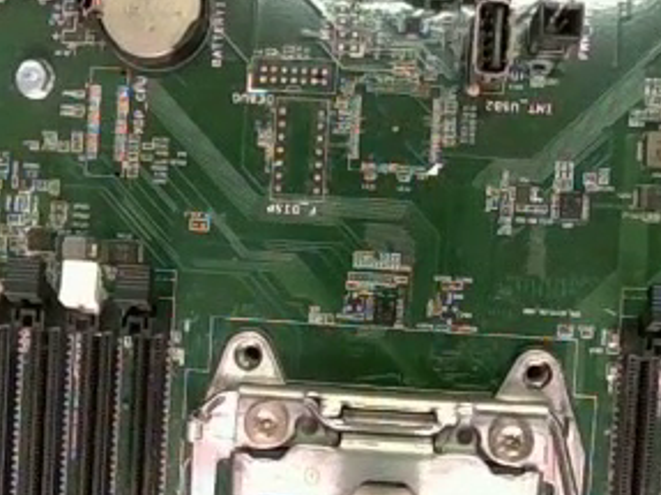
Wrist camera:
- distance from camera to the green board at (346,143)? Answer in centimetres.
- Estimated at 17.9 centimetres.
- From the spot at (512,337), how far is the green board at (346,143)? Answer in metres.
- My estimate is 0.049 metres.
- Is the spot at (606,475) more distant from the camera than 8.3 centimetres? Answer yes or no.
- yes
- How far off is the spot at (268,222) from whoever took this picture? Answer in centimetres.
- 17.9 centimetres.
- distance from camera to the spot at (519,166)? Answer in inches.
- About 7.0 inches.
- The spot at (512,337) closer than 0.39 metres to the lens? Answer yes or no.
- yes
